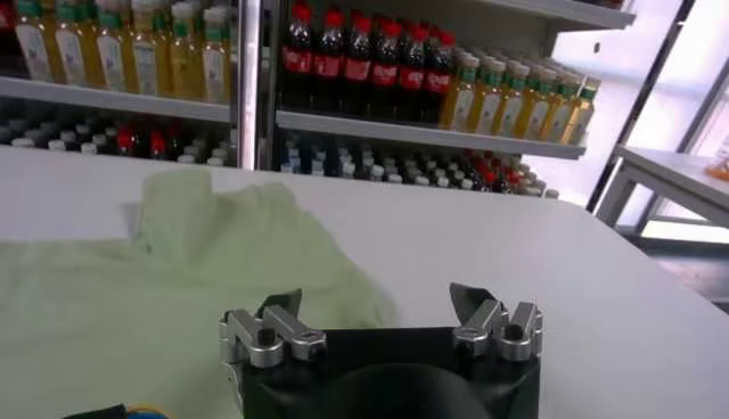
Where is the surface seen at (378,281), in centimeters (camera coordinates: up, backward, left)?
(-5.5, -30.4, -0.8)

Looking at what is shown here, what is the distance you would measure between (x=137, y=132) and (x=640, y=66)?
175.0 cm

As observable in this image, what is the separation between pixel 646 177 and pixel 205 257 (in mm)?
981

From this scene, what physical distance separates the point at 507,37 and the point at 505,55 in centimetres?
20.3

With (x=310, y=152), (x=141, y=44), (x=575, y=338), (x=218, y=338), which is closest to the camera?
(x=218, y=338)

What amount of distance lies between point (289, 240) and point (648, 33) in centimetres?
172.0

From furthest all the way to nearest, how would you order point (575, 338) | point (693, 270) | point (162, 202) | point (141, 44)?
point (693, 270)
point (141, 44)
point (162, 202)
point (575, 338)

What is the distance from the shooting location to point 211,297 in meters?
0.26

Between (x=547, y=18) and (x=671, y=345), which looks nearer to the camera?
(x=671, y=345)

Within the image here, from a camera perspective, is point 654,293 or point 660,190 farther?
point 660,190

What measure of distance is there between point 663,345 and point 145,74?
1.01m

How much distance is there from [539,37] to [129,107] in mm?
1274

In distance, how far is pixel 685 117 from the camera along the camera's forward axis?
6.064ft

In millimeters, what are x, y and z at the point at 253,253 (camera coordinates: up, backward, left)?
(-32, -307, 94)

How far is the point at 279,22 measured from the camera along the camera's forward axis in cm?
84.7

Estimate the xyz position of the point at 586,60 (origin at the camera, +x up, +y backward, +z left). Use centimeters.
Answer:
(57.9, -141.8, -82.2)

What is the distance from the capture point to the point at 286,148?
1.12 m

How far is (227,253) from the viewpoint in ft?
0.99

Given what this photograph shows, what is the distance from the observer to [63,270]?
255 mm

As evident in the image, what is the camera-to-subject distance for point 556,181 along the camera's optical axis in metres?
1.78

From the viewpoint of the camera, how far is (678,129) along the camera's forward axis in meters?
1.88

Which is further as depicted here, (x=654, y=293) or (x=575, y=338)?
(x=654, y=293)

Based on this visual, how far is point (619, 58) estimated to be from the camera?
1452 millimetres
